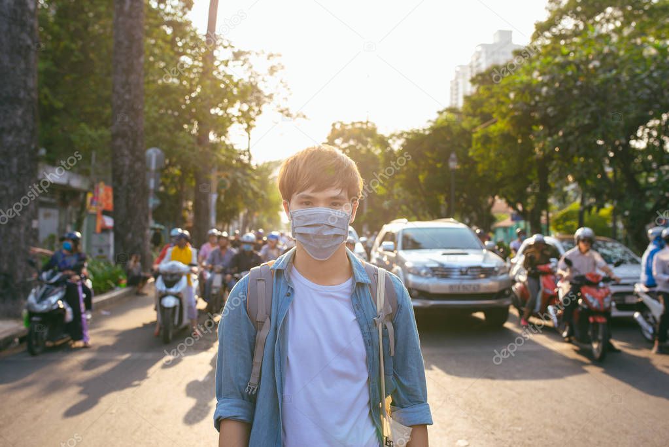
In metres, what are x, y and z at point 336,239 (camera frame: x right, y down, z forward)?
(0.01, 0.06, 2.04)

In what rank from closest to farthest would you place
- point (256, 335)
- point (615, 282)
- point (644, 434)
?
point (256, 335) < point (644, 434) < point (615, 282)

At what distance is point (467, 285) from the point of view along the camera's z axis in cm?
941

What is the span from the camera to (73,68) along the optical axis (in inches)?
851

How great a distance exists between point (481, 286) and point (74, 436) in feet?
21.4

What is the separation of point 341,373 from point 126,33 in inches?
614

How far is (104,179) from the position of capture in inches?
1268

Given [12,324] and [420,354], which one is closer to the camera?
[420,354]

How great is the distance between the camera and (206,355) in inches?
315

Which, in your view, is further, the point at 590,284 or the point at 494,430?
the point at 590,284

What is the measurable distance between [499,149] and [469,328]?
11219 millimetres

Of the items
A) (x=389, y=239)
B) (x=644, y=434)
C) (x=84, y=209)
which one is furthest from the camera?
(x=84, y=209)

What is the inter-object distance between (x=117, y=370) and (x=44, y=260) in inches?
396

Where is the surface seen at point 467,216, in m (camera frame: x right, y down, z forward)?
(9.39, -0.51, 42.19)

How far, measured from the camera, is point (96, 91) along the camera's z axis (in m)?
21.8

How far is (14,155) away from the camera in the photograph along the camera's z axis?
944 centimetres

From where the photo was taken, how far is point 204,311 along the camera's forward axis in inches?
505

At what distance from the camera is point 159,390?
6023 millimetres

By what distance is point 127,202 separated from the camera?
1623cm

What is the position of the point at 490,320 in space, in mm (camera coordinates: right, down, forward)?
(2640, 1635, 10125)

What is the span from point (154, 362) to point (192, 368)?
64 cm

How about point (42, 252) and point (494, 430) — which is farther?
point (42, 252)

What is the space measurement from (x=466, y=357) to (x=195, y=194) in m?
20.2
